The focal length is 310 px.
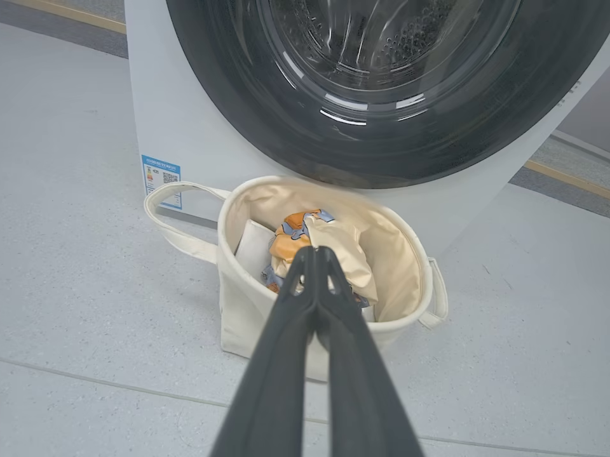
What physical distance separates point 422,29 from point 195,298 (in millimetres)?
535

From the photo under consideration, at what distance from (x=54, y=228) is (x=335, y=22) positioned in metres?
0.60

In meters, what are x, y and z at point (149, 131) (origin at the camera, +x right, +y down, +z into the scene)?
(-0.248, -0.155, 0.515)

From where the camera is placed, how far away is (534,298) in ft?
2.56

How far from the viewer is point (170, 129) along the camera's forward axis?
50.7 centimetres

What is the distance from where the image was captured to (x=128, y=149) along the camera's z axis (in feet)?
2.54

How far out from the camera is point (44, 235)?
0.58 m

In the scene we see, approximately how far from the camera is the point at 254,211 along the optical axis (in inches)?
21.27

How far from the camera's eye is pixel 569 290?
32.93 inches

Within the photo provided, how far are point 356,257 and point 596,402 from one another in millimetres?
691

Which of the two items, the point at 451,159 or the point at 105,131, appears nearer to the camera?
the point at 451,159

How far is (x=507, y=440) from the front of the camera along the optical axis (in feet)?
1.71

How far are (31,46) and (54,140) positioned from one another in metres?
0.56

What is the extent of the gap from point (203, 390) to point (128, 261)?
0.880 feet

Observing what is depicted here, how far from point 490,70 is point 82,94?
3.338ft

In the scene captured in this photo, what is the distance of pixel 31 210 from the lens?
1.995 ft

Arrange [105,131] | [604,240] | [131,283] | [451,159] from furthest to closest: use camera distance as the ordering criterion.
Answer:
1. [604,240]
2. [105,131]
3. [131,283]
4. [451,159]

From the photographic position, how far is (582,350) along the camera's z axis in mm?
699

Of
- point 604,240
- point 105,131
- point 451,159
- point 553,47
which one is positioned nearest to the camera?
point 553,47

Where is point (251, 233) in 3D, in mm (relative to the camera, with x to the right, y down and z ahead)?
(-86, 9, 530)

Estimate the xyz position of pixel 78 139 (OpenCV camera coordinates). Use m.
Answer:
(-0.538, -0.211, 0.766)

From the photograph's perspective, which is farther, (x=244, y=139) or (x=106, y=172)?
(x=106, y=172)

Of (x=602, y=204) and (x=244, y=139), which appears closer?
(x=244, y=139)
